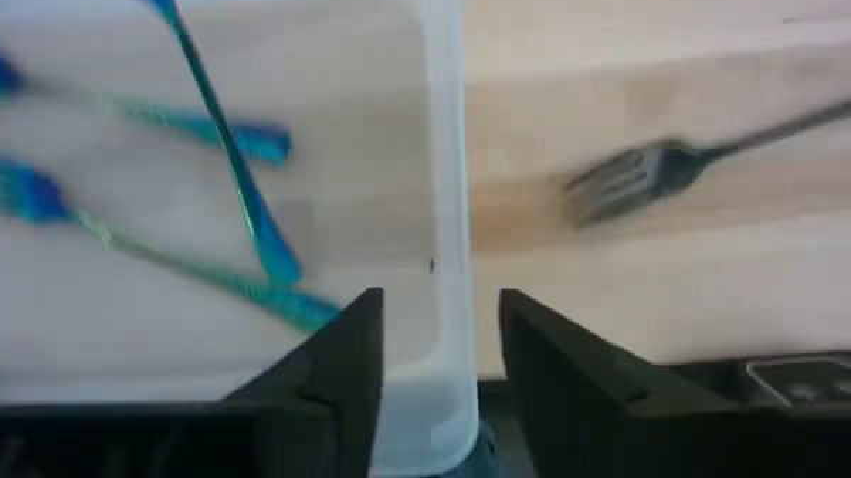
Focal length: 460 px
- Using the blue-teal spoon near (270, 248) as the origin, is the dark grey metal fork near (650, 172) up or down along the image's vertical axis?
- Up.
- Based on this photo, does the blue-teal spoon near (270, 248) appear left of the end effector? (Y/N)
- Y.
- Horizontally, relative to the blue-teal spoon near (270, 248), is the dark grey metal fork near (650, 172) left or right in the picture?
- Right.
